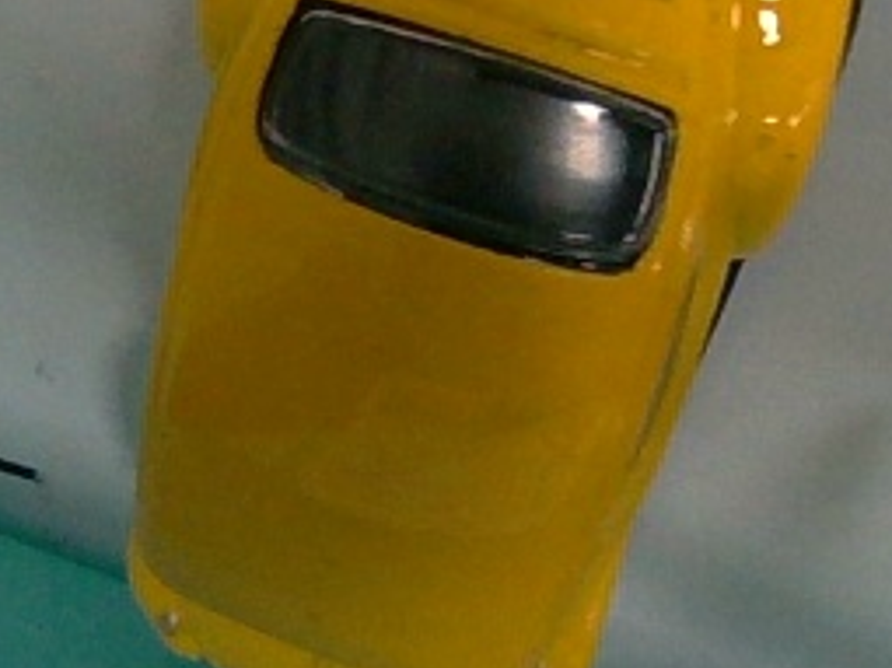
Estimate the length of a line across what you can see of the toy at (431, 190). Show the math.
Physical size: about 3.8 cm
Opposite edges: (205, 122), (731, 281)
Size in pixels = sqrt((731 - 205)^2 + (281 - 122)^2) = 550 px
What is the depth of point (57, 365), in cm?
16.3
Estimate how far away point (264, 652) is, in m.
0.12
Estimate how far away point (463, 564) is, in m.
0.10
